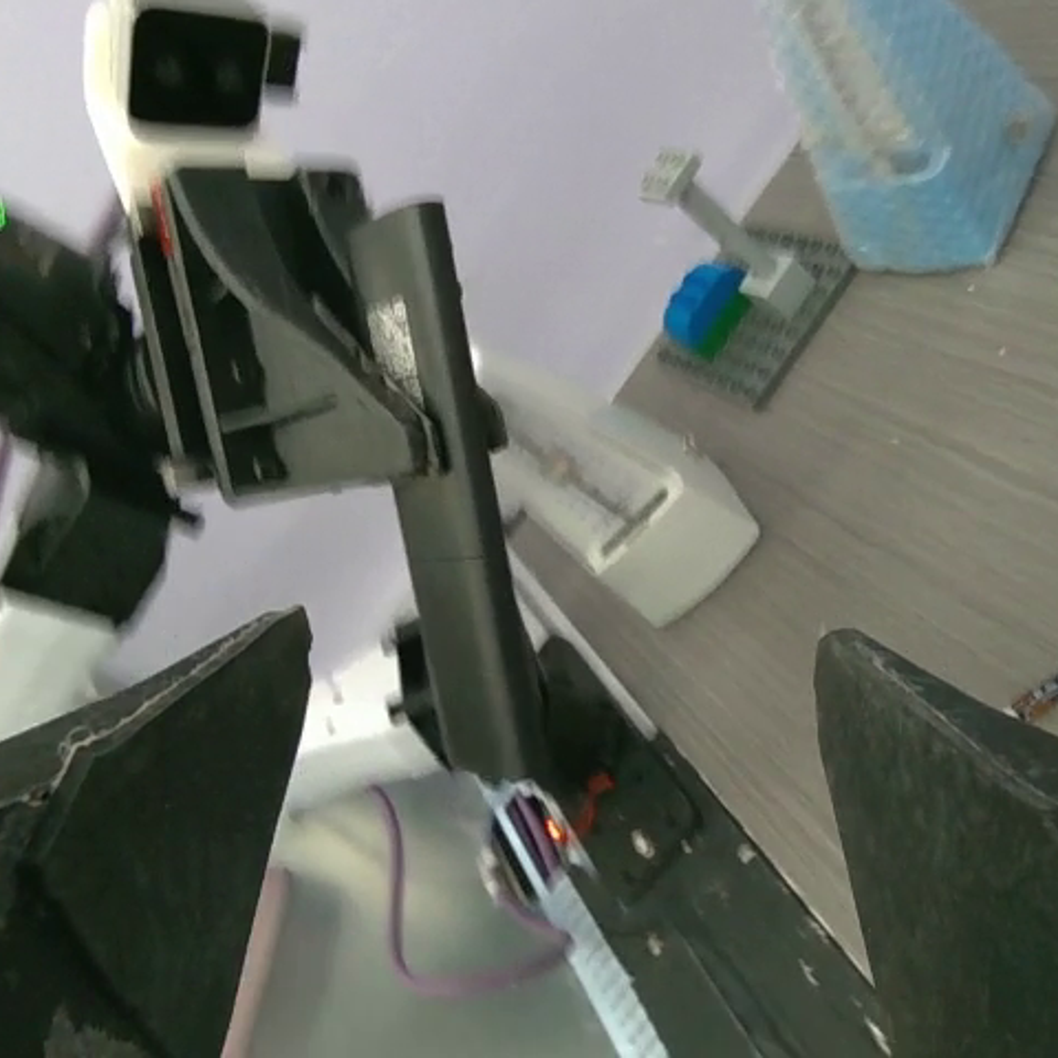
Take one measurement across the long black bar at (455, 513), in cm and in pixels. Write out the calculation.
Actual size ~ 14.8 cm
Opposite edges: (397, 209), (506, 778)
Size in pixels = sqrt((506 - 397)**2 + (778 - 209)**2) = 579 px
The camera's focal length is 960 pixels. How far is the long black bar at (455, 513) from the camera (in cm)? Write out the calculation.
Distance from the camera = focal length * actual size / size in pixels = 960 * 14.8 / 579 = 24.5 cm
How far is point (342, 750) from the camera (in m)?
0.501
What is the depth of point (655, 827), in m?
0.530
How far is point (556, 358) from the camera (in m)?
0.809
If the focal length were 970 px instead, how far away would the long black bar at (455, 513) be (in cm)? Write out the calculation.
Distance from the camera = focal length * actual size / size in pixels = 970 * 14.8 / 579 = 24.8 cm
